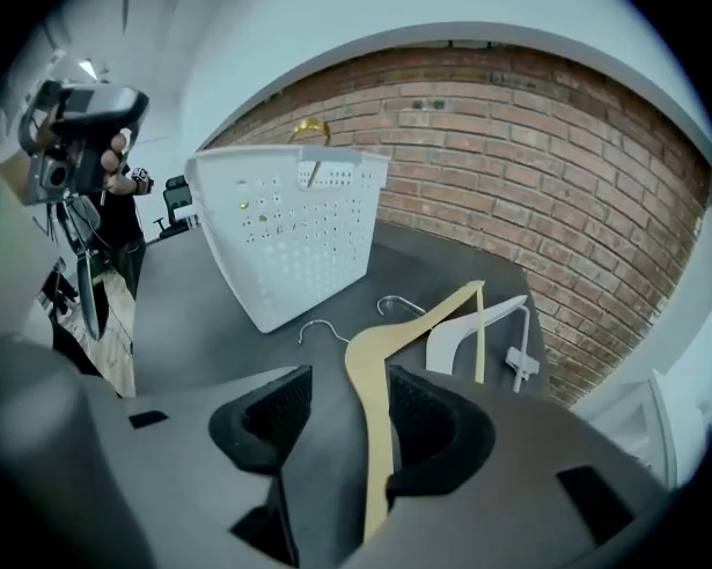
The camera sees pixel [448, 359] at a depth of 185 millimeters.
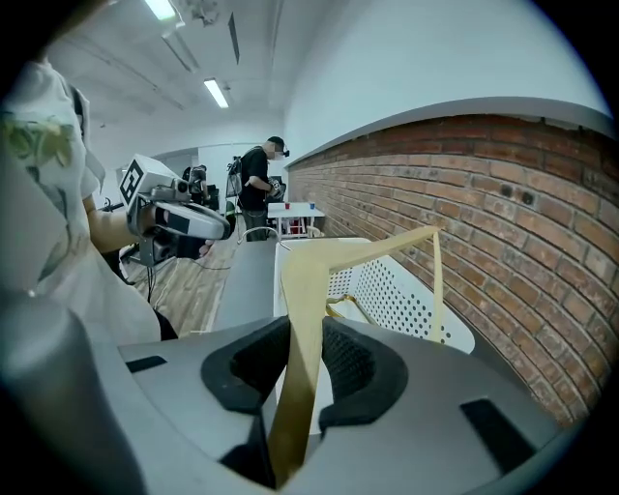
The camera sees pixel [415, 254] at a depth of 583 millimeters.
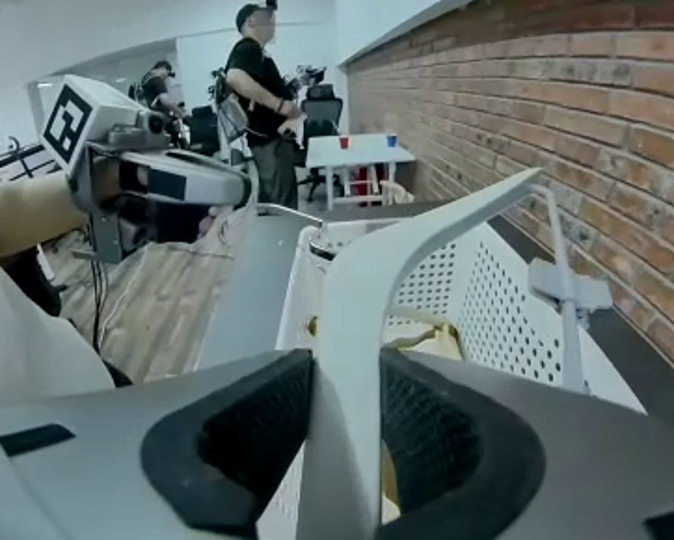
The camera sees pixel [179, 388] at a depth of 77 millimeters.
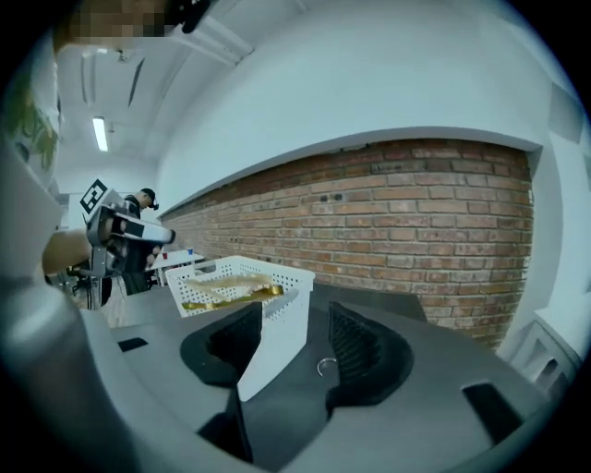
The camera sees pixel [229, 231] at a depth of 1113 millimeters.
